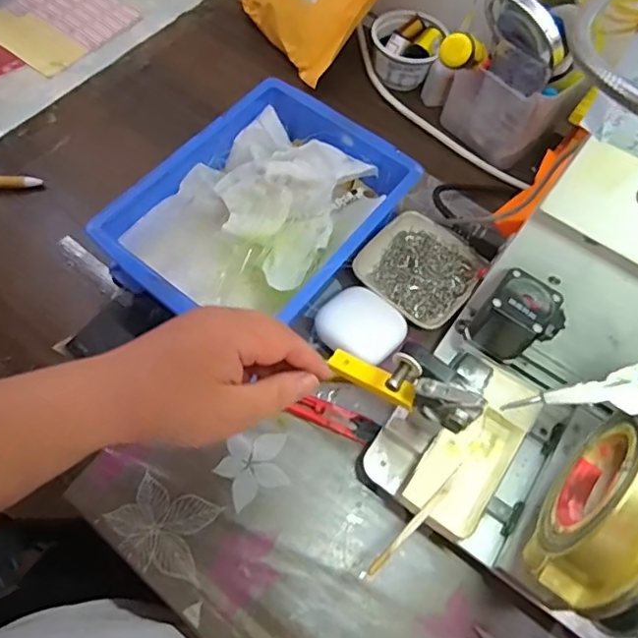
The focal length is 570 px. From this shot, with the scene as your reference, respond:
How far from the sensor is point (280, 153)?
20.98 inches

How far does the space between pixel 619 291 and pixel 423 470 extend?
7.20 inches

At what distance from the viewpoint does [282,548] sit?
421 mm

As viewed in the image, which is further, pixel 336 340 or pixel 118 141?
pixel 118 141

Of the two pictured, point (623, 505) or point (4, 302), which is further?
point (4, 302)

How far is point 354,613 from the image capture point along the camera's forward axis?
0.408m

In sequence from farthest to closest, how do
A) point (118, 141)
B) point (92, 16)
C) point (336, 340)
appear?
point (92, 16)
point (118, 141)
point (336, 340)

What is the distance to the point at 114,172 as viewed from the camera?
1.901ft

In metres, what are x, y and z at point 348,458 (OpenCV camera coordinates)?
(0.022, 0.109, 0.455)

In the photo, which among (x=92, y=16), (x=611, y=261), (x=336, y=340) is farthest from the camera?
(x=92, y=16)

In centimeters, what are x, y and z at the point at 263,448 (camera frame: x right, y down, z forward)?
(-4.5, 10.2, 44.9)

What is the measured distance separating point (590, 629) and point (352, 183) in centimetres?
39.4

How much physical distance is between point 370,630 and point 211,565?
11.8 cm

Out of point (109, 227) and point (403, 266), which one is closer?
point (109, 227)

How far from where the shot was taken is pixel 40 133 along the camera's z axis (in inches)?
22.49

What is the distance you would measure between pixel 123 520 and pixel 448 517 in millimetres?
234

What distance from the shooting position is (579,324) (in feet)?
1.458

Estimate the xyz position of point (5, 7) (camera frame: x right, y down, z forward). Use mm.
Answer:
(-380, -377, 639)

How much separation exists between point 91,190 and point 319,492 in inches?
14.77

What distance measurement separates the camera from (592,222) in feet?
1.048

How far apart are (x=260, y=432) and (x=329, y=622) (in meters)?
0.141

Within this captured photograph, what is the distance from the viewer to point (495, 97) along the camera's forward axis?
55.3 cm

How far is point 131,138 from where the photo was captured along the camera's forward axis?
0.598m
